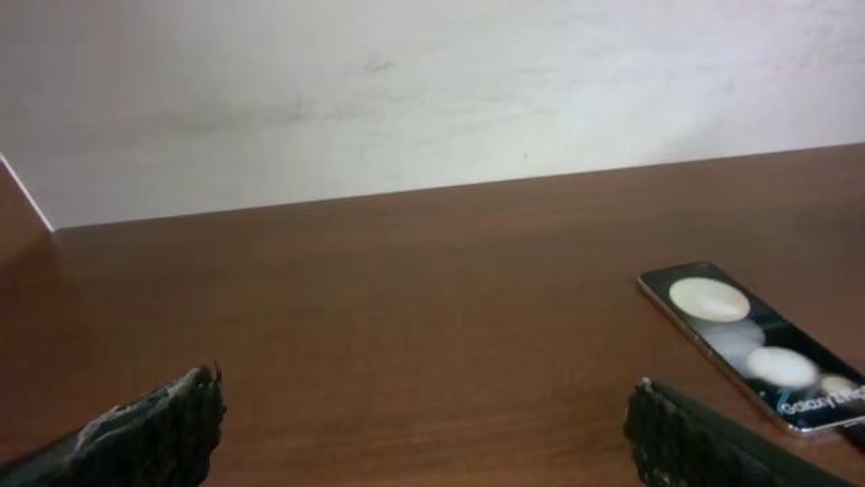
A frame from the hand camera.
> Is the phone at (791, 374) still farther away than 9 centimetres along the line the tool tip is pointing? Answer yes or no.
yes
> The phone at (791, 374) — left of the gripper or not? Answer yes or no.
no
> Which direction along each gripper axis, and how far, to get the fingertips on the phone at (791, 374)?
right by 23.7 centimetres / down by 13.1 centimetres / forward by 15.0 centimetres
